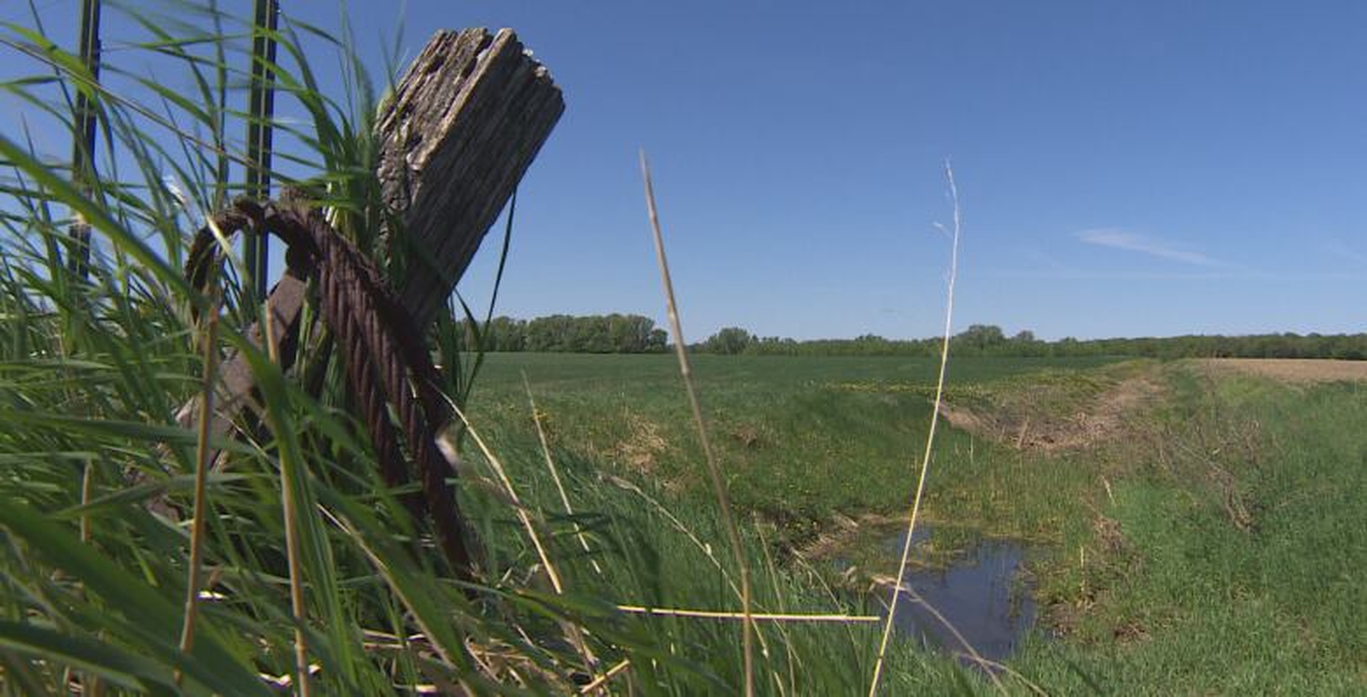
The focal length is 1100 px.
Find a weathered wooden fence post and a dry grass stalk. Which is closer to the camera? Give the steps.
Weathered wooden fence post: at (430, 181), depth ~ 112.1 cm
Dry grass stalk: at (200, 473), depth ~ 82.6 cm
Compare the depths: 82.6 < 112.1
Closer to the camera: dry grass stalk
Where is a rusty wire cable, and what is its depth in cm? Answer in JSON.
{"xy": [365, 352], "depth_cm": 104.0}
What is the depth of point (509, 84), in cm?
113.2
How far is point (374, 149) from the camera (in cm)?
111.4
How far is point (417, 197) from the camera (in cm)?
111.9
